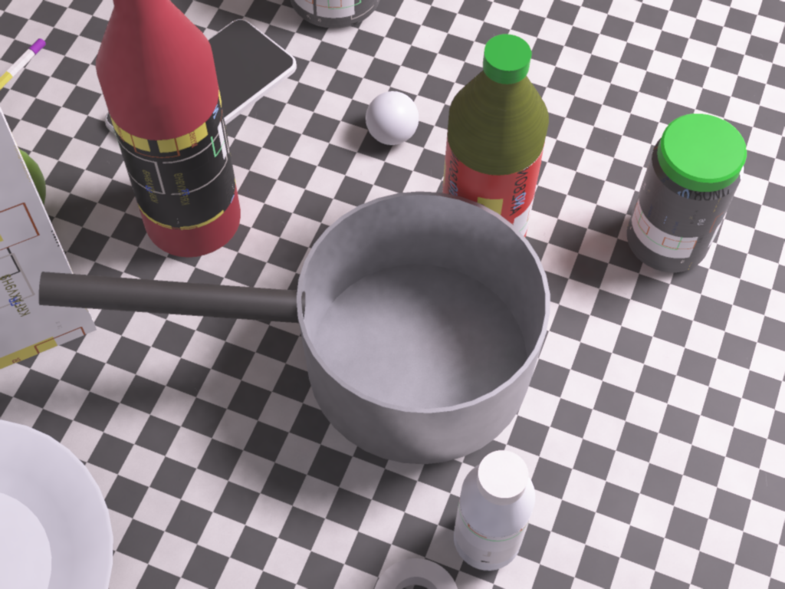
What's the range from the camera to the ball at (392, 118)? (in inches)
37.2 in
Straight-line distance, the bottle at (494, 511) to the ball at (392, 118)? (in inches)
14.0 in
what depth is the bottle at (494, 511) at
(in inches)
28.5 in
How far would I have to move to get from the surface at (595, 97) to the jar at (686, 192) in a straight line? (in inches)
8.0 in
